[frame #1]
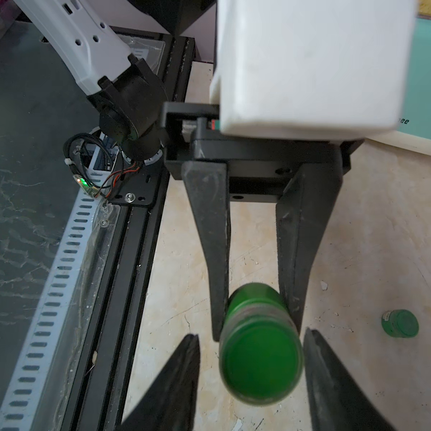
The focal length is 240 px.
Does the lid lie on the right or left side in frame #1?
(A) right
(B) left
A
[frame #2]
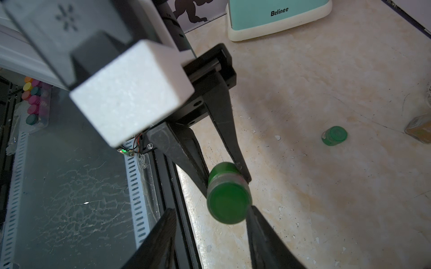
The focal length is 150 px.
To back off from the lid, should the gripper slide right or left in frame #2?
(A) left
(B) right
A
